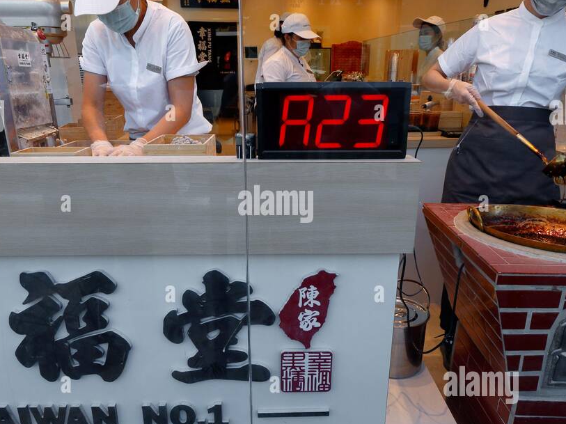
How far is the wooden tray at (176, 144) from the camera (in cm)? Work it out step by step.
Edge pixels: (146, 144), (217, 144)
True size ~ 20.2 cm
Size in pixels = 217 - 146 = 71 px
Focal length ~ 440 px
Distance = focal length * true size / size in pixels = 440 * 20.2 / 71 = 125.2 cm
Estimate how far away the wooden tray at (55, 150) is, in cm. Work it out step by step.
Edge pixels: (12, 153), (90, 152)
True size ~ 23.5 cm
Size in pixels = sqrt((90 - 12)**2 + (153 - 152)**2) = 78 px
Distance = focal length * true size / size in pixels = 440 * 23.5 / 78 = 132.6 cm
